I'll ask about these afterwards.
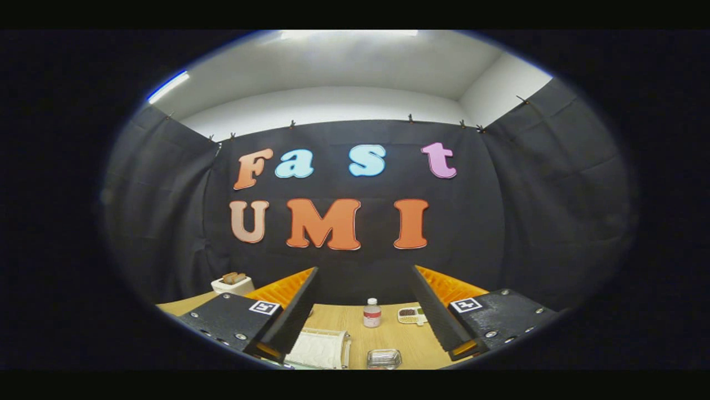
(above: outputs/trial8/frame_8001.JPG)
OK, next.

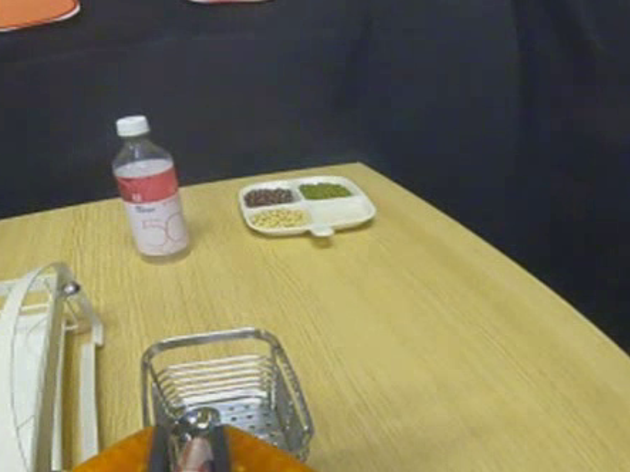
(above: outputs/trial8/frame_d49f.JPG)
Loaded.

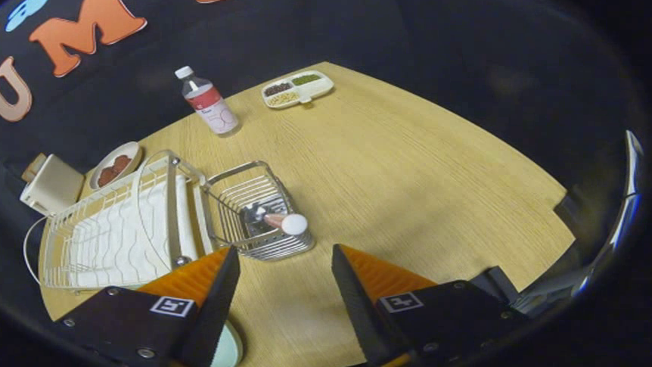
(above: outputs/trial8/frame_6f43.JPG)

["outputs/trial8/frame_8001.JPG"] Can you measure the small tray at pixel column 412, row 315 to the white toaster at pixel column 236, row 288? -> My estimate is 72.4 centimeters.
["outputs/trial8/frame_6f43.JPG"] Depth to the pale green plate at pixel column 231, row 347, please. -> The pale green plate at pixel column 231, row 347 sits about 17.6 centimeters away.
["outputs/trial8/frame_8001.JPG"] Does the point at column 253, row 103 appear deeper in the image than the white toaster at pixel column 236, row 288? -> yep
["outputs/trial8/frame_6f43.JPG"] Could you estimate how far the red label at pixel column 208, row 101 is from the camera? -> It's about 36.0 centimeters away.
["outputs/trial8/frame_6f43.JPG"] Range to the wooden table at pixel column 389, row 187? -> 28.4 centimeters, roughly.
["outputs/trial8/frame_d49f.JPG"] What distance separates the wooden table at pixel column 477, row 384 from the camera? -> 30.9 centimeters or so.
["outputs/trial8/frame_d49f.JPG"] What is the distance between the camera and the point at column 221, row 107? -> Somewhere near 65.2 centimeters.
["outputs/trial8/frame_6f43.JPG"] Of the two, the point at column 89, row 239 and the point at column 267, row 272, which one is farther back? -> Probably the point at column 89, row 239.
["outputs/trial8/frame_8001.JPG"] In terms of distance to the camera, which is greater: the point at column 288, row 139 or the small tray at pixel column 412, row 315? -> That's the point at column 288, row 139.
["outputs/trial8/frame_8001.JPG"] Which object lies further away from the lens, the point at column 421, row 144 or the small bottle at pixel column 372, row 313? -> The point at column 421, row 144 is the more distant one.
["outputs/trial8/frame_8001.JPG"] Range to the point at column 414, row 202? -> 79.8 centimeters from the camera.
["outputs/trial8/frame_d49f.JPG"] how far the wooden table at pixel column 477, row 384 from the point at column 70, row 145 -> My estimate is 61.9 centimeters.
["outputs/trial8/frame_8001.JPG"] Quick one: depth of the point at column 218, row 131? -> Close to 127.8 centimeters.
